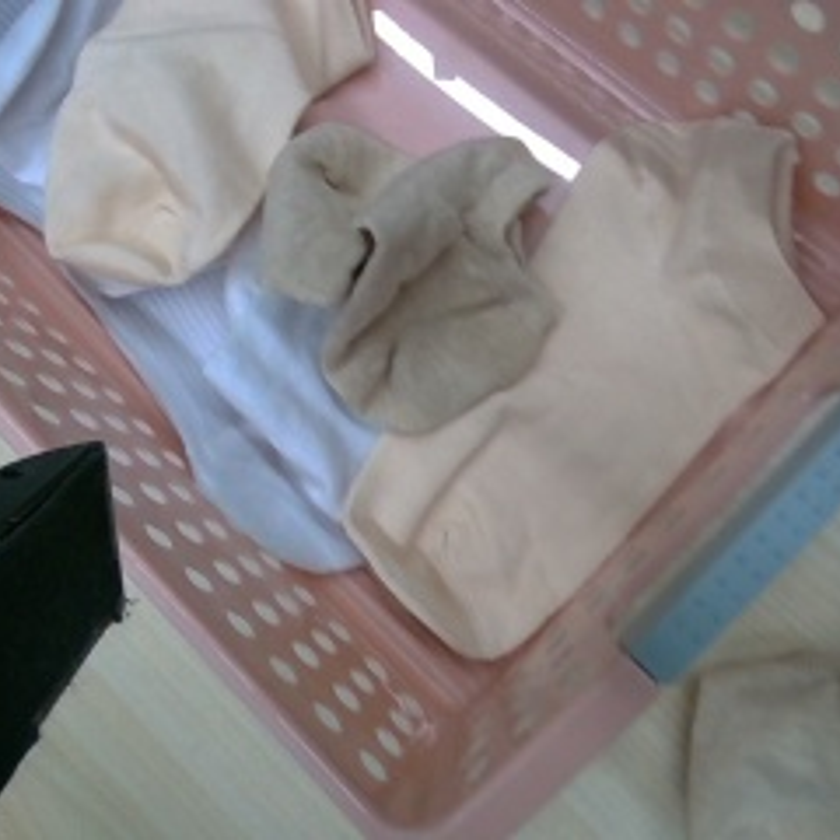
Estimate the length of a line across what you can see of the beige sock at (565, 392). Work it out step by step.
Real span ~ 17.1 cm
Edge pixels: (389, 584), (792, 147)
Apparent span = sqrt((792 - 389)**2 + (584 - 147)**2) = 594 px
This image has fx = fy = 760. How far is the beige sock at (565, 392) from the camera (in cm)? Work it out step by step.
Depth = focal length * real span / apparent span = 760 * 17.1 / 594 = 21.9 cm
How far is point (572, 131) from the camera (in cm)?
25.7
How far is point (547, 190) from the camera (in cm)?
25.4
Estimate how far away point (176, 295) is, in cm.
26.2
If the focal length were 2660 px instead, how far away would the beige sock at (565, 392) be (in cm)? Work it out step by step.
Depth = focal length * real span / apparent span = 2660 * 17.1 / 594 = 76.6 cm
